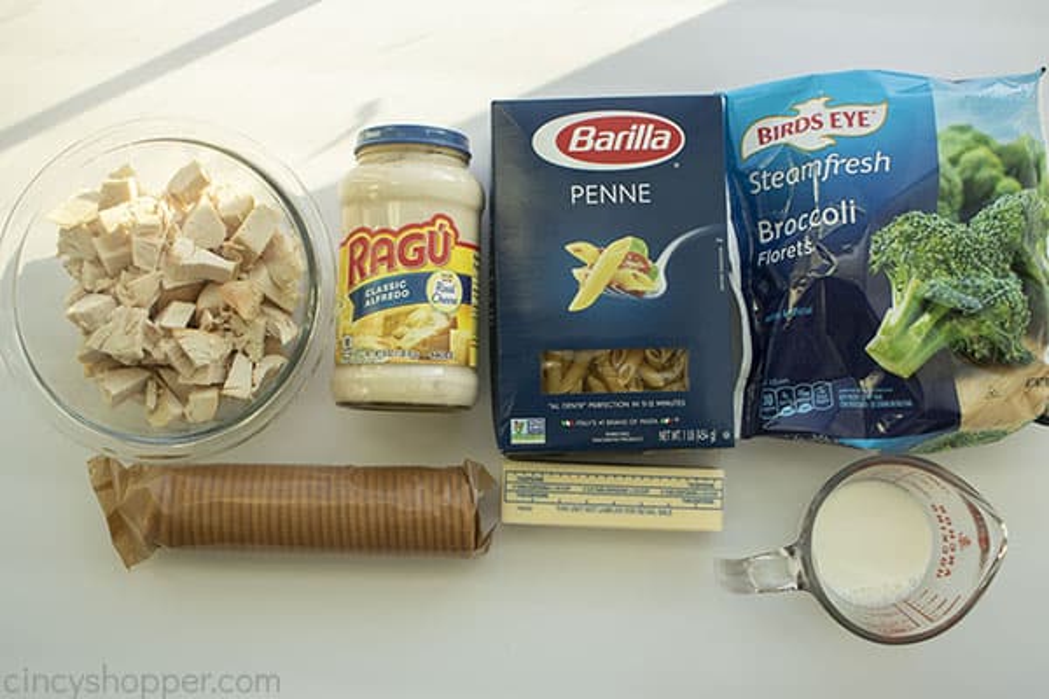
**Question:** The stick of butter — how wide is it in reality?
**Answer:** Close to 3.3 cm.

**Question:** In this picture, how far from the camera is the stick of butter?
**Answer:** Around 81.2 cm.

**Question:** which is larger the stick of butter or the glass measuring cup
**Answer:** The glass measuring cup is larger.

**Question:** Tell me the width of the barilla pasta box in the real world.
**Answer:** About 12.8 cm, judging by the image.

**Question:** Does the ragu alfredo sauce jar measure less than 4 cm from side to side? Yes or no?
**Answer:** No

**Question:** Could you tell me how long the barilla pasta box is in the real world?
**Answer:** About 18.6 cm.

